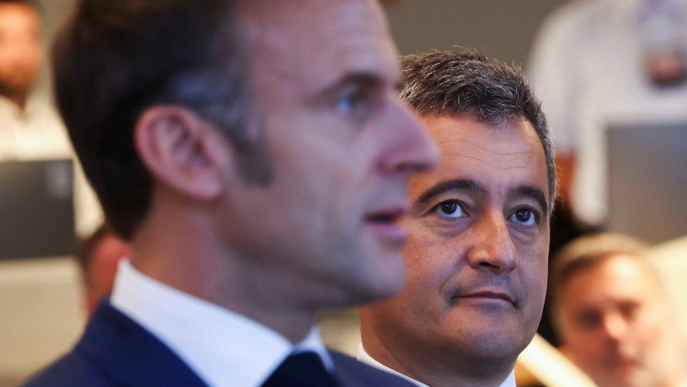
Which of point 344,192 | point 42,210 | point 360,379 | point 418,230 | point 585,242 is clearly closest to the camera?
point 344,192

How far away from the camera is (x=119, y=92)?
1.68 m

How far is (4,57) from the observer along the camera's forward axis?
7.24m

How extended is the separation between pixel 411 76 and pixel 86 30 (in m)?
1.04

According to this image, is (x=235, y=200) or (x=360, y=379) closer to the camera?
(x=235, y=200)

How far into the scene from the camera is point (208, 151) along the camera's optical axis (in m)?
1.69

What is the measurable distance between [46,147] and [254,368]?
5.92 meters

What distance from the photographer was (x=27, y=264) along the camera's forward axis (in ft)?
21.5

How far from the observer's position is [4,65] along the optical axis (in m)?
7.29

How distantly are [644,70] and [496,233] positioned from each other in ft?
16.9

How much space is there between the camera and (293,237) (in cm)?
168

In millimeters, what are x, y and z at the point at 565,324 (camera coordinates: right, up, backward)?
(575, -338, -4879)

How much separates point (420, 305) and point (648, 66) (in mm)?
5130

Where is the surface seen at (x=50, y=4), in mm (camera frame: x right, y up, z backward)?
(-1352, 869, -8695)

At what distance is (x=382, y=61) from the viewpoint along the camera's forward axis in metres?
1.75

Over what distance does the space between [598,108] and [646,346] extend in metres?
2.78

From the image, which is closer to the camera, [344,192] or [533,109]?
[344,192]

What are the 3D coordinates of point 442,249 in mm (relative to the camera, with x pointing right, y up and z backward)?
(130, -74, -2475)

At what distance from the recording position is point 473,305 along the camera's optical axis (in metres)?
2.39

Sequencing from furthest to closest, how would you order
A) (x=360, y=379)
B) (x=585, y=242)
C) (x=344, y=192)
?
(x=585, y=242)
(x=360, y=379)
(x=344, y=192)

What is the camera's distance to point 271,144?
5.51 ft

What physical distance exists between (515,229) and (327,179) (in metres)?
0.87

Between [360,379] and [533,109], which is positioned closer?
[360,379]
